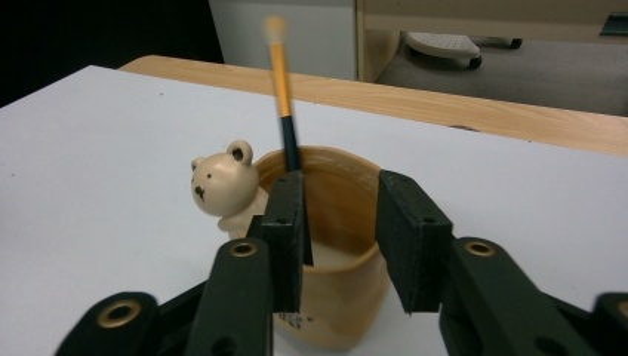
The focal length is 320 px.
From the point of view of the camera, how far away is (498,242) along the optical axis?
0.652 ft

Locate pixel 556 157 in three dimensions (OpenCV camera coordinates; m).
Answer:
(0.187, -0.015, 0.246)

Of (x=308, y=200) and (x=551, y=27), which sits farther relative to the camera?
(x=551, y=27)

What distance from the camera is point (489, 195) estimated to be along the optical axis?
0.743ft

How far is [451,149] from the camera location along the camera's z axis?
10.43 inches

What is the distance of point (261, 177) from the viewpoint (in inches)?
6.31

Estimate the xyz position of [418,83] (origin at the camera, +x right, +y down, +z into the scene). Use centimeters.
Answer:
(51.6, -46.0, 157.7)

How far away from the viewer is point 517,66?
63.15 inches

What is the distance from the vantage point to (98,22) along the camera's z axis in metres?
1.019

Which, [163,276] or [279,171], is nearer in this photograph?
[279,171]

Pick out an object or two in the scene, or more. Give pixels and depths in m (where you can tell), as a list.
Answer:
- pencil [285,104]
- cup [333,295]: 0.121 m

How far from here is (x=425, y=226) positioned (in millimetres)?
70

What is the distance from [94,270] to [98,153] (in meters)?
0.152

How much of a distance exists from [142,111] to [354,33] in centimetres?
114.6

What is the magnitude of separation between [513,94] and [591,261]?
1.499 meters

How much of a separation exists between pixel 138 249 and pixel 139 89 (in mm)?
278

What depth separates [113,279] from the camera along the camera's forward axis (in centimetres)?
20.8

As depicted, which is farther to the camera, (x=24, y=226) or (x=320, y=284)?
(x=24, y=226)
